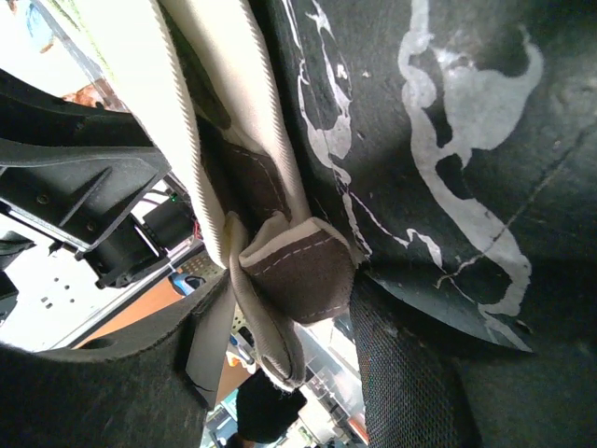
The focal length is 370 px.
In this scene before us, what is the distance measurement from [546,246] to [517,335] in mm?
34

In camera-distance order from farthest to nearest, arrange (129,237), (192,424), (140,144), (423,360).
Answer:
1. (129,237)
2. (140,144)
3. (192,424)
4. (423,360)

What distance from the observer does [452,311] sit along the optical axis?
104 mm

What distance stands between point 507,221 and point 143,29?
0.294 feet

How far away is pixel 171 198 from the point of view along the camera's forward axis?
52.1cm

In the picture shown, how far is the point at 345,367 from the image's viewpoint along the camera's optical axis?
0.326 m

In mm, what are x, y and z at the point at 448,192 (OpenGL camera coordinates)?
(30, 7, -73)

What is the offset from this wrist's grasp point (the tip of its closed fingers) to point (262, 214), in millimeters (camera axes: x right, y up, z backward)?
(-13, 25, -2)

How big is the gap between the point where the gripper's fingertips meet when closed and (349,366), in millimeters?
201

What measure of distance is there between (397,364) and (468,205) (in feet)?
0.121

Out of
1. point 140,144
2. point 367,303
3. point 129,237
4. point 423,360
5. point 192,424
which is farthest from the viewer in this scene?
point 129,237

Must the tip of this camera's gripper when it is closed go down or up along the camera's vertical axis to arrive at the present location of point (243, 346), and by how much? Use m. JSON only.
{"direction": "down", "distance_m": 0.253}

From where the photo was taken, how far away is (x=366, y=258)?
131mm

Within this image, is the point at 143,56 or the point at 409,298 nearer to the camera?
the point at 143,56

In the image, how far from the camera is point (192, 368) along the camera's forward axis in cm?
8.5

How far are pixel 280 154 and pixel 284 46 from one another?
34mm

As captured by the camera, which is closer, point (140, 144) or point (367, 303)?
point (367, 303)

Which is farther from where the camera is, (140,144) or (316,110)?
(140,144)

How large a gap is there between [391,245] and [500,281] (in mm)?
35

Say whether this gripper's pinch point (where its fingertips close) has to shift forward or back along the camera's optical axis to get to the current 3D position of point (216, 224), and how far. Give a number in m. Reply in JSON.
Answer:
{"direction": "back", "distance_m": 0.019}

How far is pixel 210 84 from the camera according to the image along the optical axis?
112 millimetres

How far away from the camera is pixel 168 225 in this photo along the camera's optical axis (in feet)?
1.656

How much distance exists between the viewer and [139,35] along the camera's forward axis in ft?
0.287

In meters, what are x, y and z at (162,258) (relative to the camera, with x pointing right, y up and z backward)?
(-0.189, -0.041, -0.505)

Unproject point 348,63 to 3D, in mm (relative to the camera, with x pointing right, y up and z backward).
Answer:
(10, 32, -72)

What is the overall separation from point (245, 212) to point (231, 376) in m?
1.382

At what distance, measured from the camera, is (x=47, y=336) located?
785 mm
